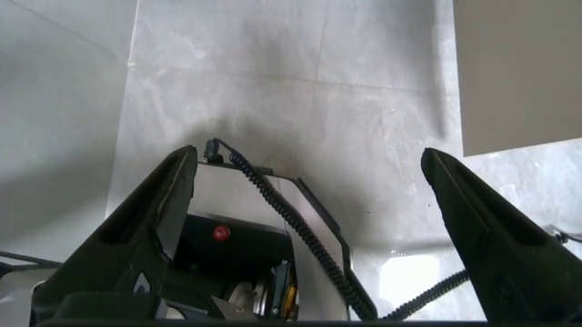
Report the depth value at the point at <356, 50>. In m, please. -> 0.761 meters.
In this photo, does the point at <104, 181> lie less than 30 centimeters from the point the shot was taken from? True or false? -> False.
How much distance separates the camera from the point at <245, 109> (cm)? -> 81.3 centimeters.
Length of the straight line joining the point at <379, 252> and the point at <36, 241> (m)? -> 0.819 meters.
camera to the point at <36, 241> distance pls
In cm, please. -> 69.8 centimeters.
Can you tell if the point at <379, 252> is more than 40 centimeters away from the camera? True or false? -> True.
